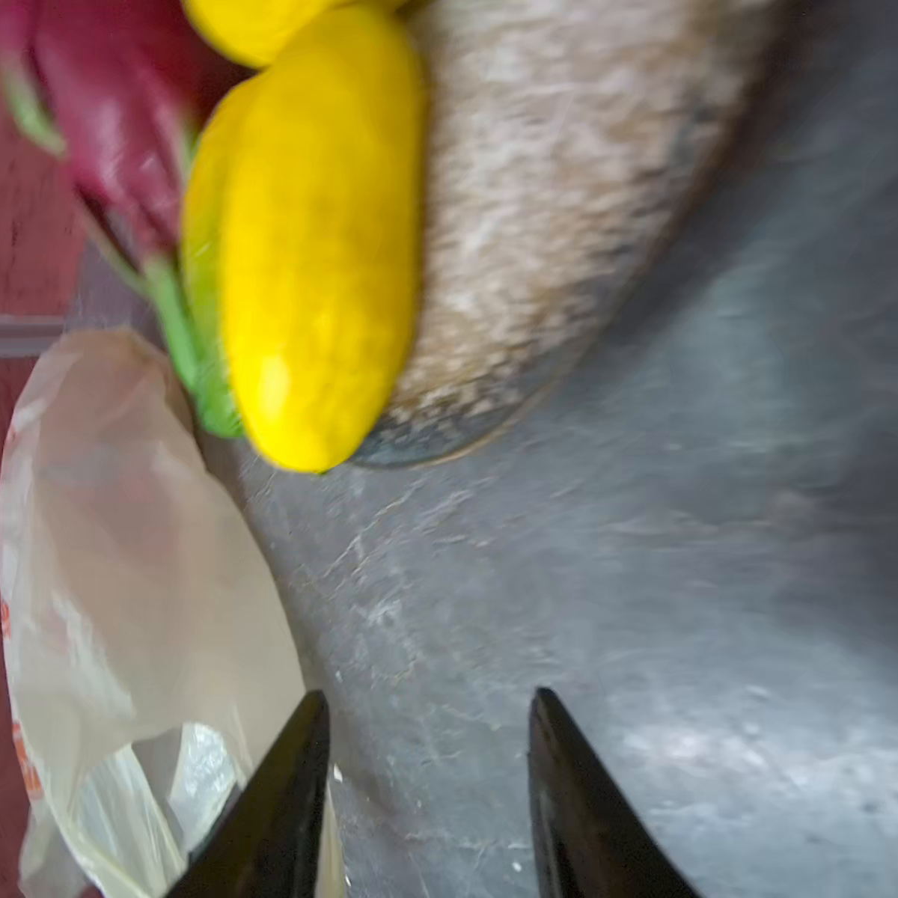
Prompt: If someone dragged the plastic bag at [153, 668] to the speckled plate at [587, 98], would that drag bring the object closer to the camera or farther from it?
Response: Closer.

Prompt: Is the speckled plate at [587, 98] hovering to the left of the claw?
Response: No.

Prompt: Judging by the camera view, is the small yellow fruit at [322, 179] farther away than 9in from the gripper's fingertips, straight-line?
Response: No.

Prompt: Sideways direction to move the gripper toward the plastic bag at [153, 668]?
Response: Left.

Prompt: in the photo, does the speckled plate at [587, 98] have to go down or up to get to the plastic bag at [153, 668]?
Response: Down.

